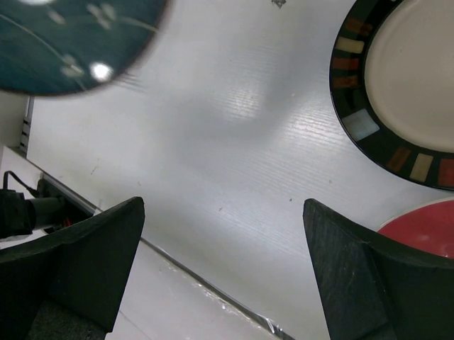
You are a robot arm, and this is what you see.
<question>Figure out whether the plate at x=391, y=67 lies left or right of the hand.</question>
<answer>right</answer>
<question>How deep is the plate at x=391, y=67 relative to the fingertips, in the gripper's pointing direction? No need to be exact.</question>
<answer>0.17m</answer>
